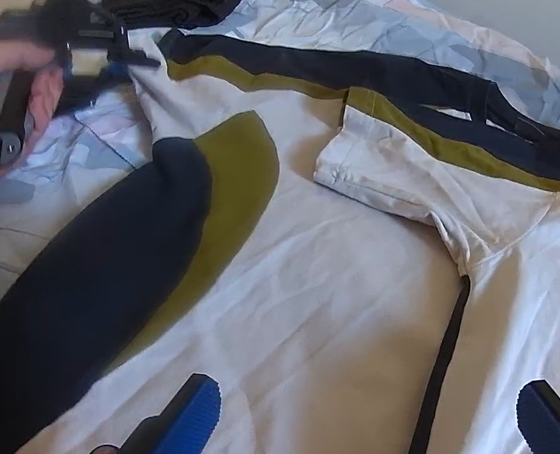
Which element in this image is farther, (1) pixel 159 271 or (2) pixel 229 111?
(2) pixel 229 111

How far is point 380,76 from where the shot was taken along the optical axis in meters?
0.374

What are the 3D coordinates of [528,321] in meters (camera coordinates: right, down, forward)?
(0.149, 0.056, 0.186)

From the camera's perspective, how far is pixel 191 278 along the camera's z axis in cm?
21.5

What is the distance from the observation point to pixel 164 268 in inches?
8.54

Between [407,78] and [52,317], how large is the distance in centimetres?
38.7

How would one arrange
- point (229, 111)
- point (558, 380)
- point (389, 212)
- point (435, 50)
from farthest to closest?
1. point (435, 50)
2. point (229, 111)
3. point (389, 212)
4. point (558, 380)

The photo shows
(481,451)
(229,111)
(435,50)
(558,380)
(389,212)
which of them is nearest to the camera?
(481,451)

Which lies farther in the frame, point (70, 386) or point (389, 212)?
point (389, 212)

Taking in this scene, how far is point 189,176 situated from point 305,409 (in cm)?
17.7

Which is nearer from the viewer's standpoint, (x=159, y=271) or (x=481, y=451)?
(x=481, y=451)

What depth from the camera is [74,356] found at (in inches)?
6.80

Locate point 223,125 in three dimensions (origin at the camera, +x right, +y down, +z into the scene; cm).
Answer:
(-5.0, -8.6, 30.9)

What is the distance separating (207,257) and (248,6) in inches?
17.67

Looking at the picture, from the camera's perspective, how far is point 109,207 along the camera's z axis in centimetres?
24.3

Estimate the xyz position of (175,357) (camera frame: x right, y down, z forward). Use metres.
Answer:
(-0.056, 0.064, 0.181)

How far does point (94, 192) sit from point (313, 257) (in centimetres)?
17.2

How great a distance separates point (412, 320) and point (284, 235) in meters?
0.095

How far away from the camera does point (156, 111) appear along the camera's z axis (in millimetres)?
326

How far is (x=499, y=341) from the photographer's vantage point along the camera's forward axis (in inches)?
6.76

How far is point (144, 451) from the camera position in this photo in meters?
0.071

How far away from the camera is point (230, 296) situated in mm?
208

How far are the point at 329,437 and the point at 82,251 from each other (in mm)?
182
